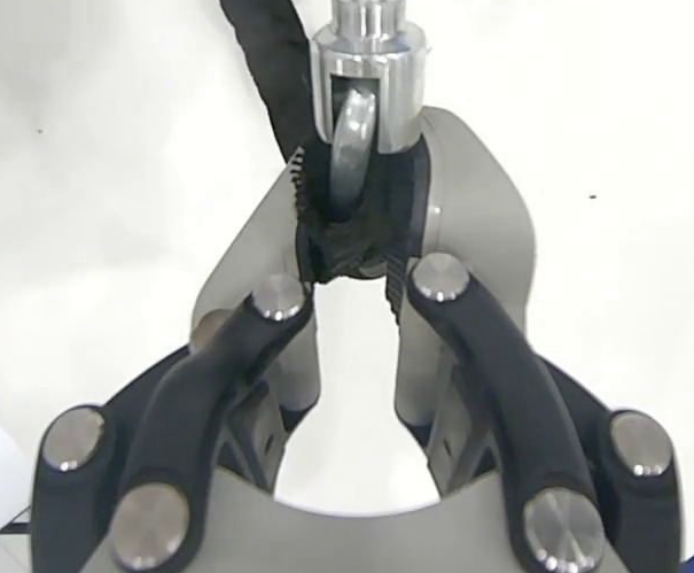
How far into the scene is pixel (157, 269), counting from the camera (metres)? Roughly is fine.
Roughly 0.30 metres.

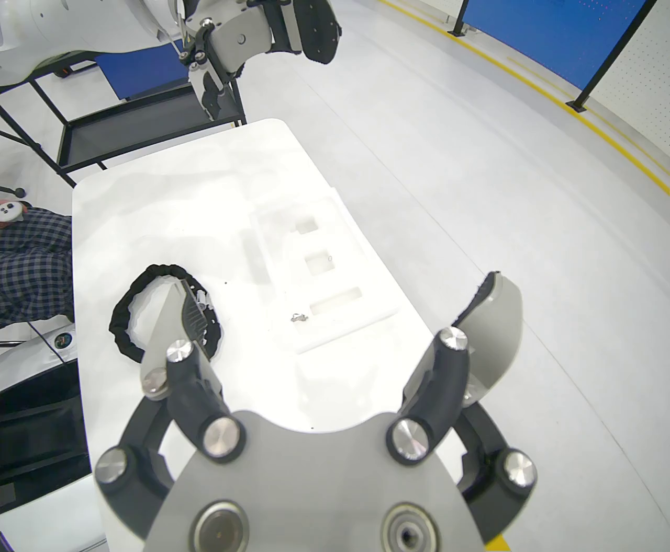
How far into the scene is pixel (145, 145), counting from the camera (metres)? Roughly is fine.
Roughly 1.01 metres.

